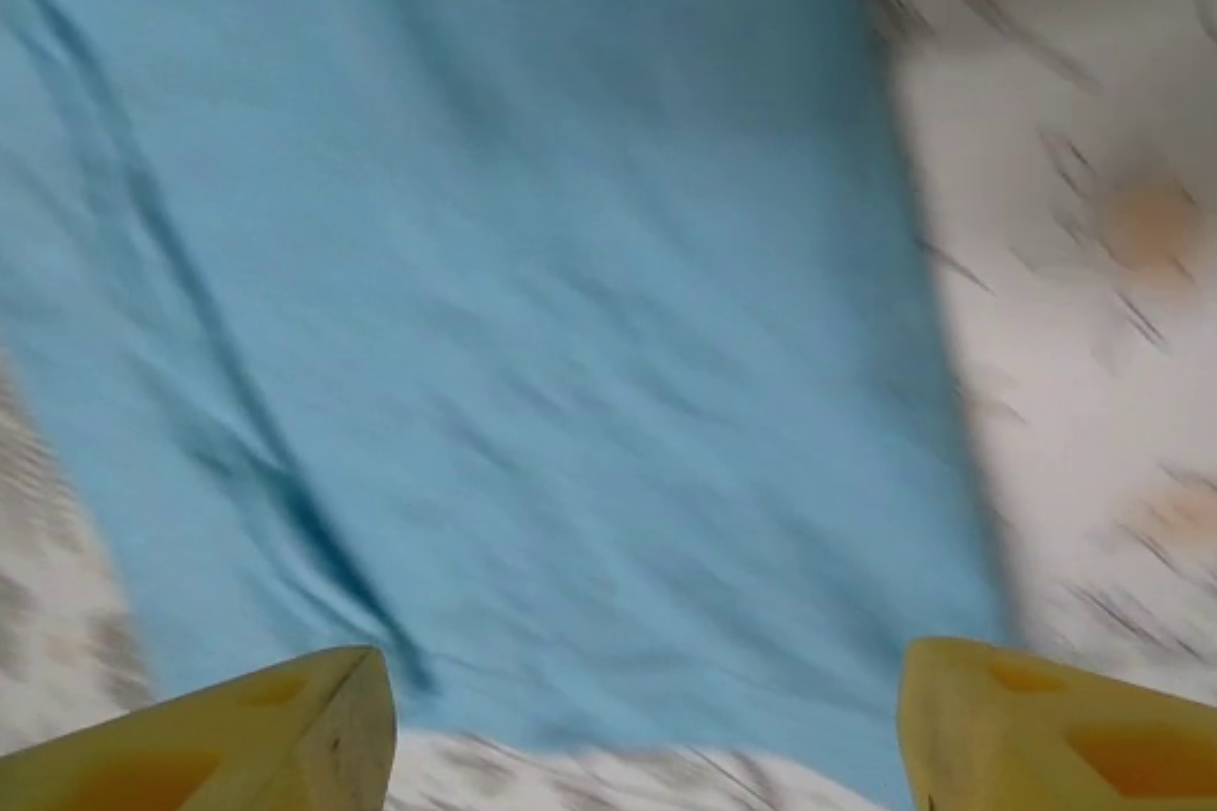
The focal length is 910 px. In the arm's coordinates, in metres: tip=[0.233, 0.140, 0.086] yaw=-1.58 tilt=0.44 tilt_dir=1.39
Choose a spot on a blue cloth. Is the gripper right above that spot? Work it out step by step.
Blue cloth: pixel (405, 160)
Where the gripper would land: (823, 398)
Gap right in the image ≈ -0.083 m
Gap up in the image ≈ 0.037 m
Image right, in the arm's axes = (cos(yaw), sin(yaw)) = (cos(-1.58), sin(-1.58)) = (-0.009, -1.000)
Image up, in the arm's axes = (-sin(yaw), cos(yaw)) = (1.000, -0.009)
Move = gap right * image right + gap up * image up = -0.083 * (-0.009, -1.000) + 0.037 * (1.000, -0.009) = (0.038, 0.083) m
Target = tip + move = (0.233, 0.140) + (0.038, 0.083) = (0.271, 0.223) m
Distance to move = sqrt(0.038^2 + 0.083^2) = 0.091 m
Lined up (within 0.02 m)? 0.091 >= 0.02, so no
